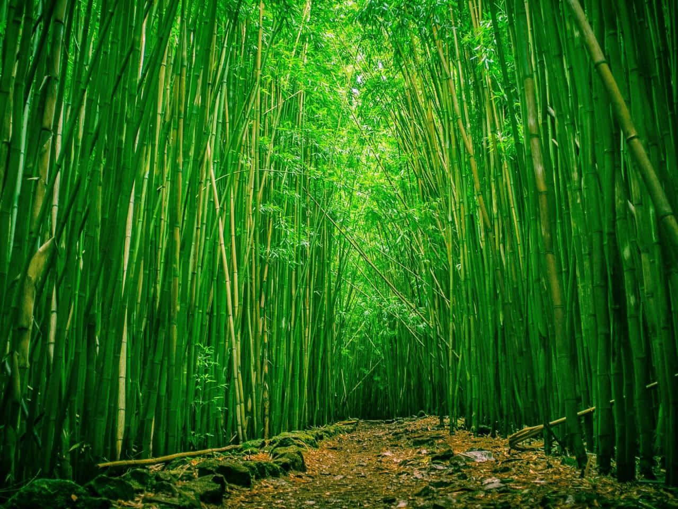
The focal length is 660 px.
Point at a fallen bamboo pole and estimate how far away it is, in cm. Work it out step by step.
Position in the image: (166, 458)
Endpoints: (98, 466), (241, 446)
Size in the image = √((241 − 98)² + (466 − 446)²) = 144 px
Physical size ≈ 104.9 cm
Distance from the camera = focal length × physical size / size in the image = 660 × 104.9 / 144 = 480.8 cm
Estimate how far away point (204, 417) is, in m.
6.727
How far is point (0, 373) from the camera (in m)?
3.889
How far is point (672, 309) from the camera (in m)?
3.829
